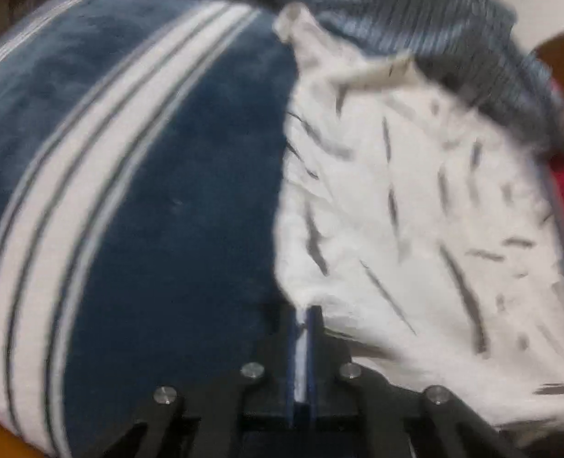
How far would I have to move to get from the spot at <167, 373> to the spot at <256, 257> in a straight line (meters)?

0.090

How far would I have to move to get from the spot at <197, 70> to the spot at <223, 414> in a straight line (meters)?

0.292

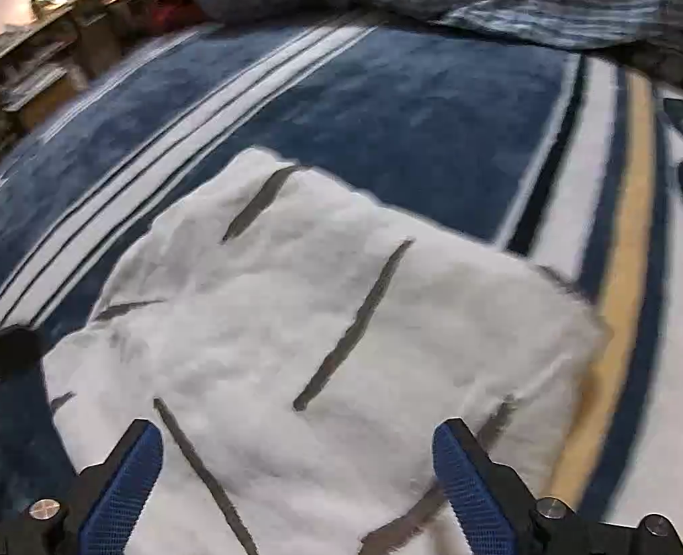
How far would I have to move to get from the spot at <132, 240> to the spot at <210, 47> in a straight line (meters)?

0.401

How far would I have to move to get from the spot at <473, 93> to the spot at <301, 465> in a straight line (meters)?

0.306

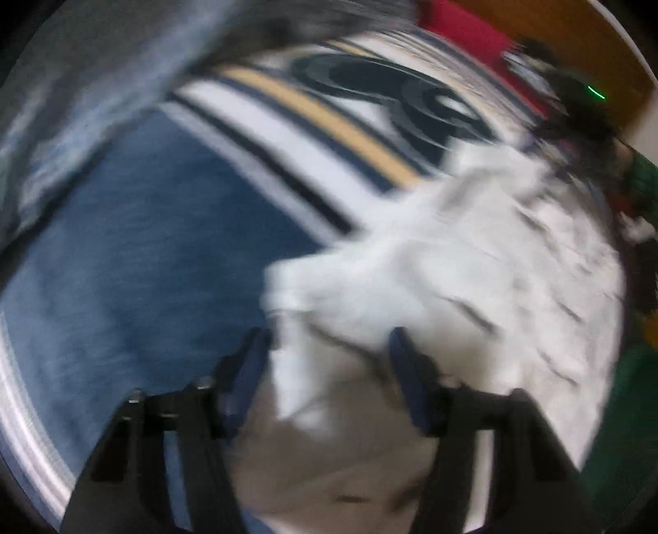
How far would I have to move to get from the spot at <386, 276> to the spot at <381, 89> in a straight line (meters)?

0.198

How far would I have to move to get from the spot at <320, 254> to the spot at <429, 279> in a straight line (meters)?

0.061

